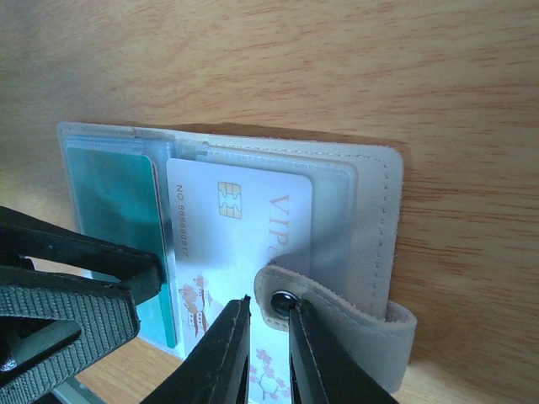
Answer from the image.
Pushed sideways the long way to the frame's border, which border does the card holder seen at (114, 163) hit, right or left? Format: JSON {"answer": "right"}
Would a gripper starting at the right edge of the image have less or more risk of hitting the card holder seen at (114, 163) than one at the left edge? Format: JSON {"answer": "less"}
